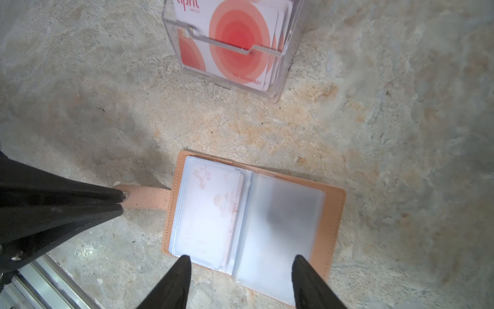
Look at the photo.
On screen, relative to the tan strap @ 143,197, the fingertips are lower.
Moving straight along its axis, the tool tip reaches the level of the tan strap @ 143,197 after 9.3 centimeters.
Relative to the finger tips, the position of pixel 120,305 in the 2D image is lower.
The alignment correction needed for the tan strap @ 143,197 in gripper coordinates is 10.8 centimeters left and 2.9 centimeters down.
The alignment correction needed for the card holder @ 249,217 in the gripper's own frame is 0.9 centimeters right and 2.8 centimeters down.
